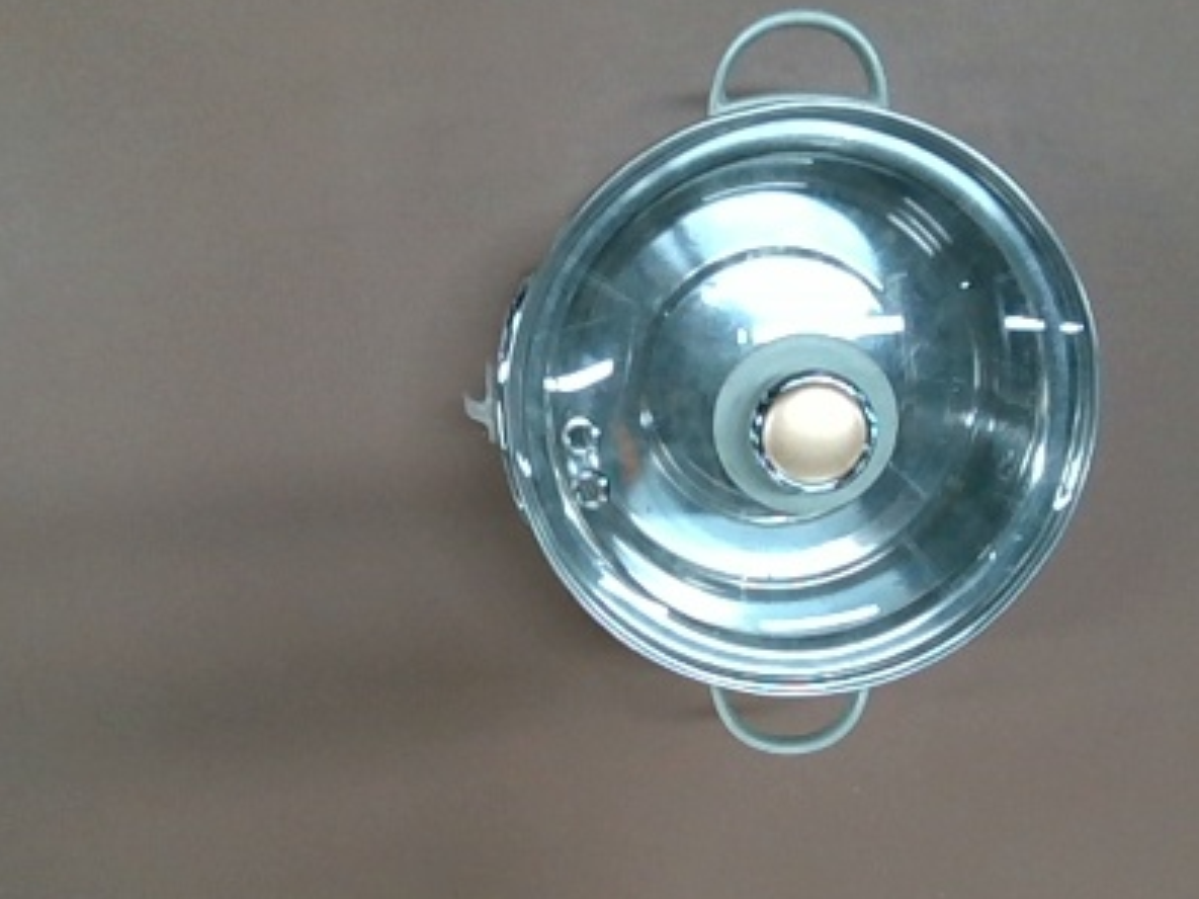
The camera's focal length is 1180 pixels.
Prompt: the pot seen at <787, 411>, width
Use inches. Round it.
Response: ~9 inches

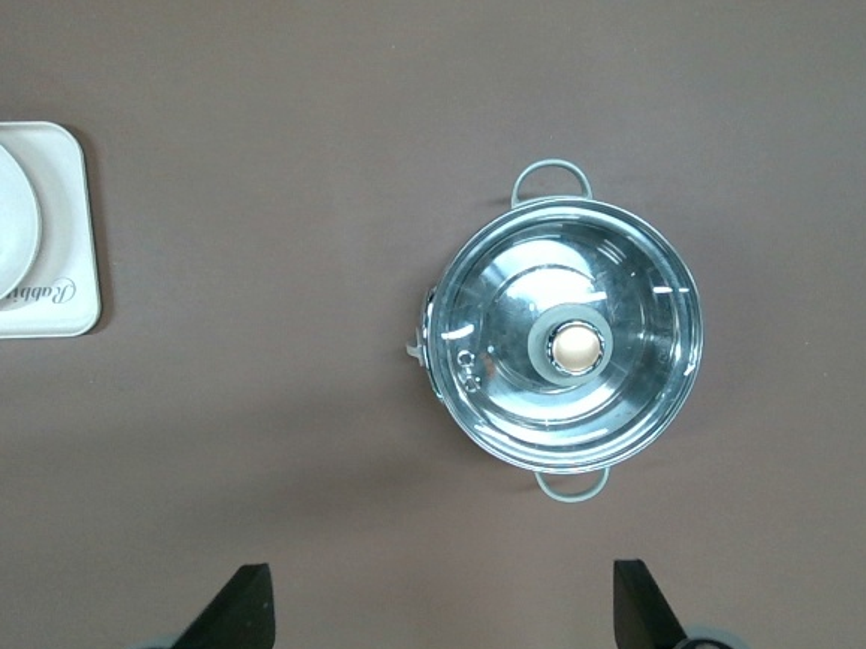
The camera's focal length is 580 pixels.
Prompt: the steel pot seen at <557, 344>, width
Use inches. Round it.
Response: ~9 inches

